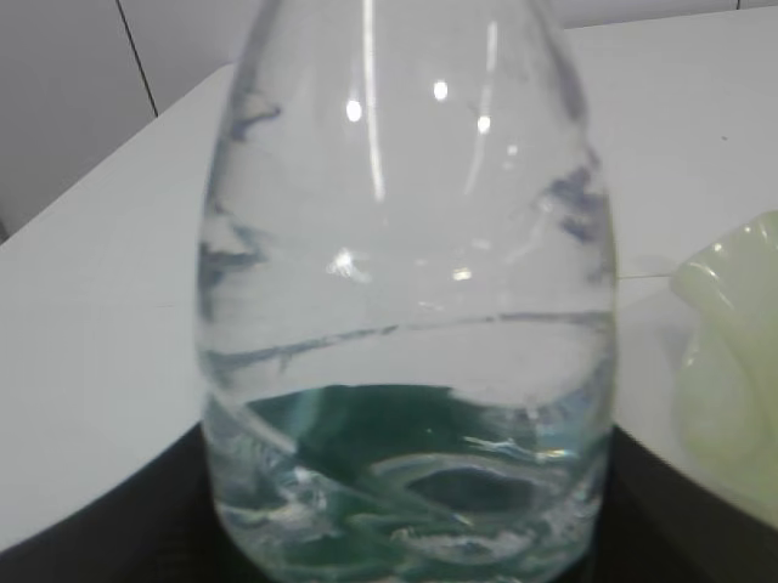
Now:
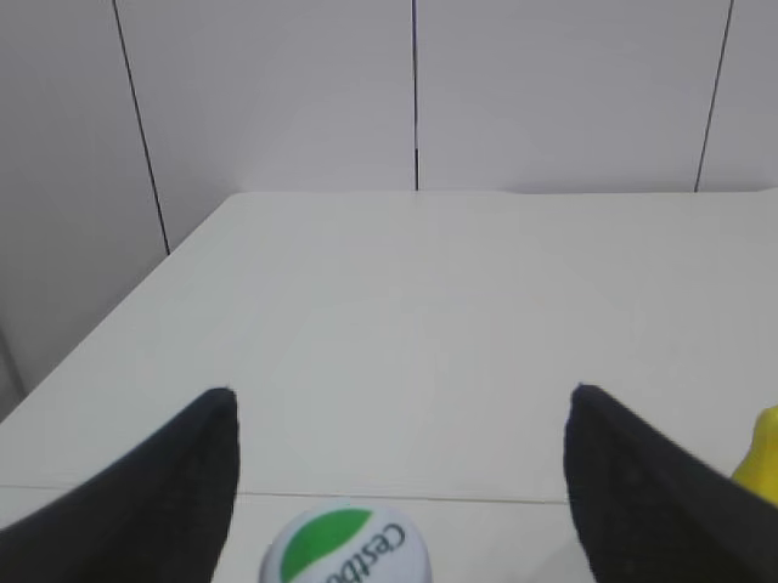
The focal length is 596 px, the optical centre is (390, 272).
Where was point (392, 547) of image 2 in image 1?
out of view
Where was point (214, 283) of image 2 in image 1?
[205, 136]
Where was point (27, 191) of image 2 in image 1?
[10, 84]
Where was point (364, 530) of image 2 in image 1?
moved
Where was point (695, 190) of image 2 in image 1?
[737, 8]
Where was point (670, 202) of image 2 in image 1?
[710, 19]
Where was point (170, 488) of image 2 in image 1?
on the gripper
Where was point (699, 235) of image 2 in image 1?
[746, 42]
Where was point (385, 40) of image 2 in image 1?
out of view
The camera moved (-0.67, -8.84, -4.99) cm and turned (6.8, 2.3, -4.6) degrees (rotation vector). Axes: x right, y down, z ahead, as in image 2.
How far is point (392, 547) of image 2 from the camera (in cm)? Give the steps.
In image 1: out of view, so can't triangulate
Estimated depth ≈ 11.3 cm
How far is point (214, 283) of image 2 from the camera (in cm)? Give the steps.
In image 1: (205, 136)
Lens distortion: small
Corrected for the turn = (205, 136) rotated by (-6.8, -2.3, 4.6) degrees = (191, 192)
Shift in y = 192 - 283 = -91 px
Pixels from centre = 192 - 272 = -80 px
Depth = (focal length * move down - pixels from centre * move ahead) / shift = (596 * (-8.84) - (-80) * (-4.99)) / (-91) = (-5268.64 - 399.2) / (-91) = -5667.84 / (-91) = 62.3 cm
